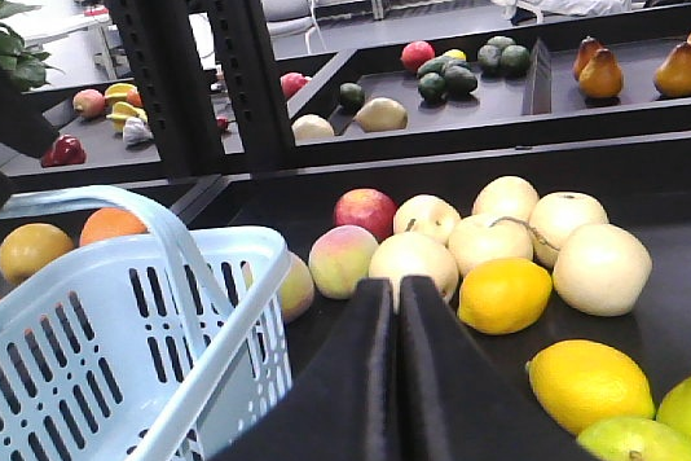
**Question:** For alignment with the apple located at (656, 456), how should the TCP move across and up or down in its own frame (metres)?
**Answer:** right by 0.143 m and down by 0.200 m

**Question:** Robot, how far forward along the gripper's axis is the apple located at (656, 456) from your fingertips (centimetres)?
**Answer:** ~16.4 cm

